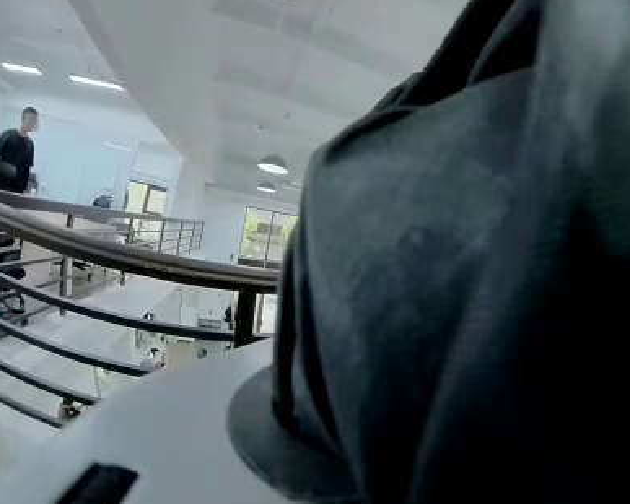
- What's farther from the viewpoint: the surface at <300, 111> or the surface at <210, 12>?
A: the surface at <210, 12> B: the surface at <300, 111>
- B
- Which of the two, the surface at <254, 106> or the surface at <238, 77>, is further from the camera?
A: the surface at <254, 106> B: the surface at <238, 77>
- A
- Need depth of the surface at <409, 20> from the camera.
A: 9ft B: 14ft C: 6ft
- C
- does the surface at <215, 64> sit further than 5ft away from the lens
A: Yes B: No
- A
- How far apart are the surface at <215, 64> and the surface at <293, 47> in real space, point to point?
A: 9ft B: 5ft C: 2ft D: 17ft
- B
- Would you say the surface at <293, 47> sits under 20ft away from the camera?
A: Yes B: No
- A
